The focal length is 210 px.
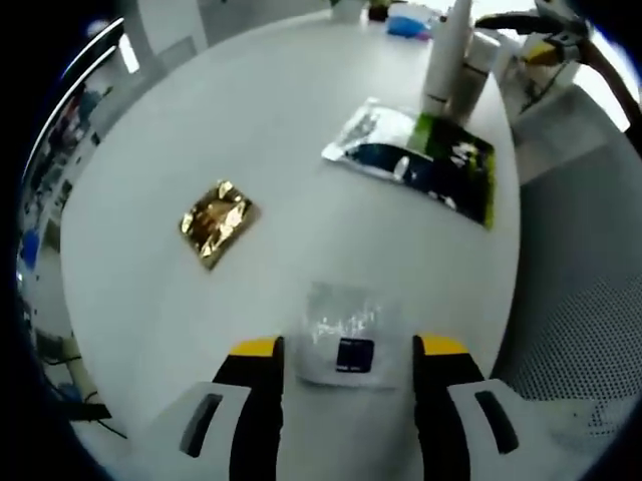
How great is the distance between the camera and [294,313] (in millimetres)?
128

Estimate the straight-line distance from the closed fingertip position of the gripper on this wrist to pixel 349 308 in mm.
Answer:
15

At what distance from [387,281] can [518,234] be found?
13.6 centimetres

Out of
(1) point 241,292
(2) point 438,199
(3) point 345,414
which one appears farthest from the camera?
(2) point 438,199

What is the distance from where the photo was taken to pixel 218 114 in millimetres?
212

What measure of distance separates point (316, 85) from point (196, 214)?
221 millimetres

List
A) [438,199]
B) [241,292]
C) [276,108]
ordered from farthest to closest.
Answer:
[276,108]
[438,199]
[241,292]

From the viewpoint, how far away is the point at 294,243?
145 millimetres

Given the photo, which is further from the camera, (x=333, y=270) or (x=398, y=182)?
(x=398, y=182)

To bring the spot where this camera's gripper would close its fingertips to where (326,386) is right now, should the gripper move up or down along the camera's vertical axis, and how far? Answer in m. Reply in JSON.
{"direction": "down", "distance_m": 0.036}

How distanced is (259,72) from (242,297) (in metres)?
0.371

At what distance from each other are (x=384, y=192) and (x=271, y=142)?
0.393 feet

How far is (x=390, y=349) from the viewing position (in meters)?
0.120

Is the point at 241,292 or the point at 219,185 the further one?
the point at 219,185

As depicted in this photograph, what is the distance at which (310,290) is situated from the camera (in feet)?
0.438

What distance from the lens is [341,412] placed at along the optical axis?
4.13 inches

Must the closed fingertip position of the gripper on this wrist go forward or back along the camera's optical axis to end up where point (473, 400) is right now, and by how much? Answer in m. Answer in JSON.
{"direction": "back", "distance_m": 0.084}

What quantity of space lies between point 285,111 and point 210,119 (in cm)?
11.6

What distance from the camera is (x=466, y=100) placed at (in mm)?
156

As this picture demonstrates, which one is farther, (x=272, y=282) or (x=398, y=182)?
(x=398, y=182)

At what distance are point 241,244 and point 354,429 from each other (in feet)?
0.499

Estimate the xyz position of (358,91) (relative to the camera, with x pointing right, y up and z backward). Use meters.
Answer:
(0.021, 0.195, -0.216)

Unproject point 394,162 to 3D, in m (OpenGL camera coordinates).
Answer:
(0.045, 0.071, -0.167)

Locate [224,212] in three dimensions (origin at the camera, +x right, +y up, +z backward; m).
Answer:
(-0.096, 0.028, -0.154)

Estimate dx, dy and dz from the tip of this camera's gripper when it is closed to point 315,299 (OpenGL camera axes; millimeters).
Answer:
(-14, 17, -7)

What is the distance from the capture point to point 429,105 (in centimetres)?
17.9

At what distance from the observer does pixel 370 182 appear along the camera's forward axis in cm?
16.2
